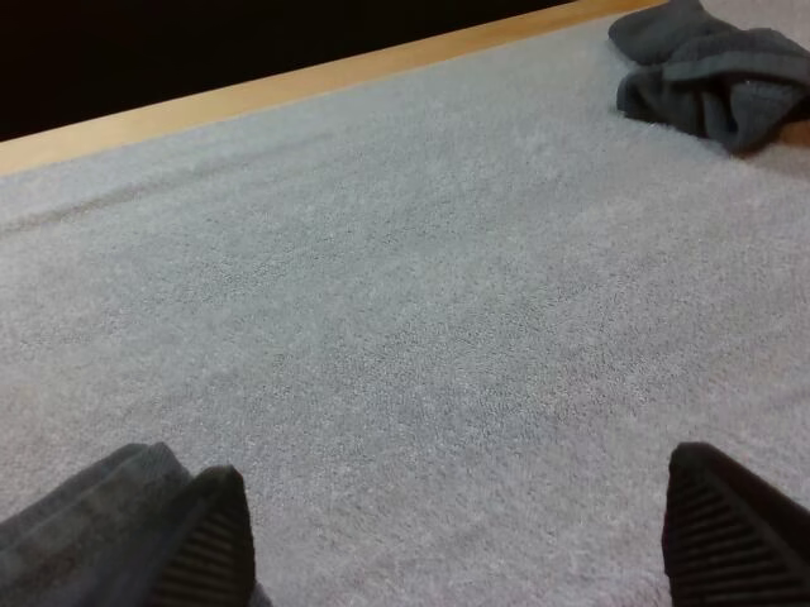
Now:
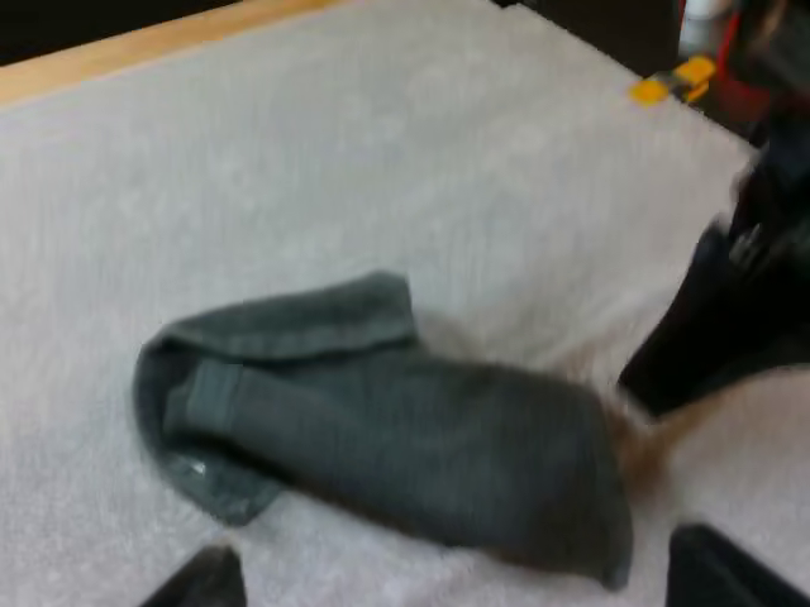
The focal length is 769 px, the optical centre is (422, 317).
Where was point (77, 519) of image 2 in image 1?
[360, 431]
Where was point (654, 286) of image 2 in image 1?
out of view
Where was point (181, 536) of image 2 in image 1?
[457, 463]
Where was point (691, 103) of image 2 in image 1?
out of view
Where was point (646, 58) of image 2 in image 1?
out of view
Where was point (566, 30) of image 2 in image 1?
out of view
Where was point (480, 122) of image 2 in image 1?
out of view
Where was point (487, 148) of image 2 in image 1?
out of view
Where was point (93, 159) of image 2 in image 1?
[409, 139]
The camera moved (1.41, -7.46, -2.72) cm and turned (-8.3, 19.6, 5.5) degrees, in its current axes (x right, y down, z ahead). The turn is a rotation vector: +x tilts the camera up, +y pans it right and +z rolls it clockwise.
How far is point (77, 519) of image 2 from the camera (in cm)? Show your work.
In image 1: (360, 431)
Lens distortion: small
Without the rotation = (360, 431) rotated by (8.3, -19.6, -5.5) degrees = (86, 342)
Parallax in y = 342 − 519 = -177 px
Pixels from centre = 342 − 317 = 25 px
Depth = (focal length × move down − pixels from centre × move ahead) / parallax = (769 × (-7.46) − 25 × (-2.72)) / (-177) = (-5736.74 − (-68)) / (-177) = -5668.74 / (-177) = 32.0 cm
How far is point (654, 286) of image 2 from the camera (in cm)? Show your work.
In image 1: out of view, so can't triangulate
Estimated depth ≈ 42.3 cm
